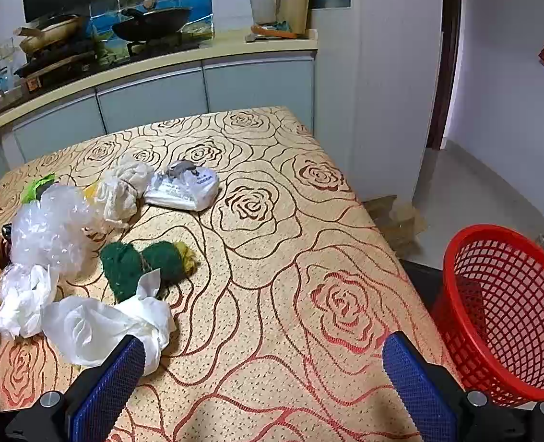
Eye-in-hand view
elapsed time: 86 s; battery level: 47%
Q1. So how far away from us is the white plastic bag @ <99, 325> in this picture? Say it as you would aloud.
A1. Thirteen centimetres.

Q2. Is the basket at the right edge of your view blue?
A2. No, it's red.

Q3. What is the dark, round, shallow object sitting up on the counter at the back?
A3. A wok or frying pan.

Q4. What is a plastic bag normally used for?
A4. It is normally used for holding and carrying things.

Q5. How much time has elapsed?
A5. 86 seconds have elapsed.

